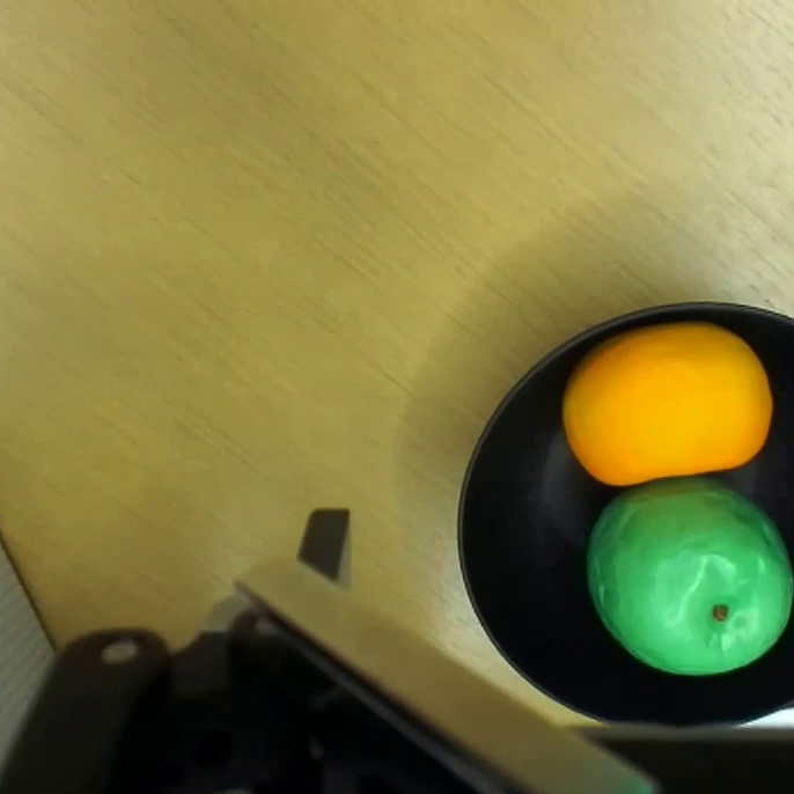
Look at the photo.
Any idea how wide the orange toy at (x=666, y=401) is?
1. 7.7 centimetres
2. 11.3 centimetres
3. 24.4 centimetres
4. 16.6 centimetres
1
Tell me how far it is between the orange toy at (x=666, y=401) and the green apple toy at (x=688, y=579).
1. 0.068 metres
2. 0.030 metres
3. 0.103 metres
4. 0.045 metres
1
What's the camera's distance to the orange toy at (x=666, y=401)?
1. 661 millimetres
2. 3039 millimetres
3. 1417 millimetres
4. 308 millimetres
4
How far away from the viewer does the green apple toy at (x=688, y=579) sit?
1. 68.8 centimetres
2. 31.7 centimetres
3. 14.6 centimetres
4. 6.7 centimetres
2
